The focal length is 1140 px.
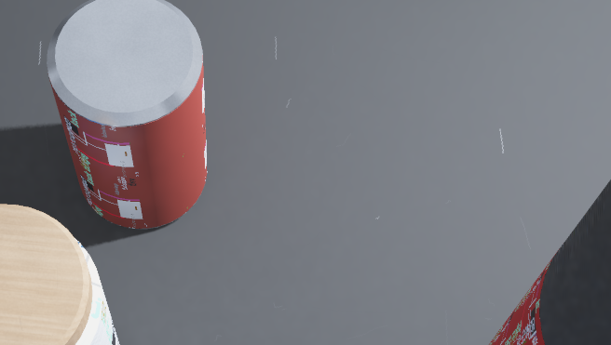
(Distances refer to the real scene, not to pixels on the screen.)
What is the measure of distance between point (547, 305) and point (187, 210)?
23.1cm

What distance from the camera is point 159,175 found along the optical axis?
51.9 centimetres

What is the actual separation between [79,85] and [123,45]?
0.026 meters

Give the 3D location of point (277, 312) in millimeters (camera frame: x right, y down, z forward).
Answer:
(-14, 69, 562)

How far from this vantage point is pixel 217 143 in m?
0.599

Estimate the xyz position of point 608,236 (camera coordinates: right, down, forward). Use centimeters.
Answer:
(8.8, 1.9, 33.4)

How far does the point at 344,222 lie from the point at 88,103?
16.9 cm

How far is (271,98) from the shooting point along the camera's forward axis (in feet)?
2.009

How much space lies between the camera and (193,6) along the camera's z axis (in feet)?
2.080

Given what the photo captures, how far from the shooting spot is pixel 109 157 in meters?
0.497

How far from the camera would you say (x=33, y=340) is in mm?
400

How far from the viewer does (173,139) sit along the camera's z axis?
496 mm

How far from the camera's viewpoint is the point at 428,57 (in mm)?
629

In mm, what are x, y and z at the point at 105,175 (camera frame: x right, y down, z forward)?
(-91, 1, 517)

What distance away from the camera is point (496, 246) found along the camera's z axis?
58.4cm
